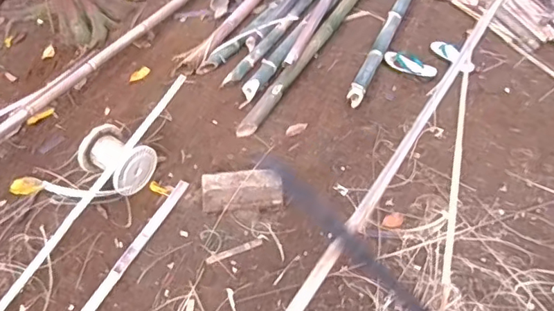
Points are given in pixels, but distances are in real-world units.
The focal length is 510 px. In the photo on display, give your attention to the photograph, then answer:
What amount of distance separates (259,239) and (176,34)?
3.764ft

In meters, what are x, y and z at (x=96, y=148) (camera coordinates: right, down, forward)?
(-0.638, -0.023, 1.817)

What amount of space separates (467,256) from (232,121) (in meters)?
1.022

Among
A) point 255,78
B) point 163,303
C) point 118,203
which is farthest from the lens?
point 255,78

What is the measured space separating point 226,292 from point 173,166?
0.546 meters

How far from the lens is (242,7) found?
8.401ft

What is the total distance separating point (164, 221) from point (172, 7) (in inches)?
48.95

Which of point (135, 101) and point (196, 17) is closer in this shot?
point (135, 101)

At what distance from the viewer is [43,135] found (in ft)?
6.916

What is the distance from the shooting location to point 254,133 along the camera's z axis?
6.767 ft

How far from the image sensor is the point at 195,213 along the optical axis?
1824mm

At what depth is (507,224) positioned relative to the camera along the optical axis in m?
1.841

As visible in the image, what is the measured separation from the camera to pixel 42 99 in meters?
2.130

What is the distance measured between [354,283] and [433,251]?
0.293 metres

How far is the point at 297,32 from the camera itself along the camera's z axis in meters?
2.347

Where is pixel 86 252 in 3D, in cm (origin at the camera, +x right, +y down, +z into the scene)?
(-63.0, 32.3, 170.5)

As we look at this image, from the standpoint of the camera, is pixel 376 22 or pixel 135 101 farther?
pixel 376 22

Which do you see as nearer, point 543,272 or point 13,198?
point 543,272

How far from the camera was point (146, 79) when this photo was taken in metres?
2.276

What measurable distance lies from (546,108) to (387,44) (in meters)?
0.748

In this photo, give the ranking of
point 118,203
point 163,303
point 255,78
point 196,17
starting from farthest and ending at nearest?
point 196,17, point 255,78, point 118,203, point 163,303

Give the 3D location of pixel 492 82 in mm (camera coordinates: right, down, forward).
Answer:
(986, -335, 2357)

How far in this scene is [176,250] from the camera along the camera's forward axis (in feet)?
5.698
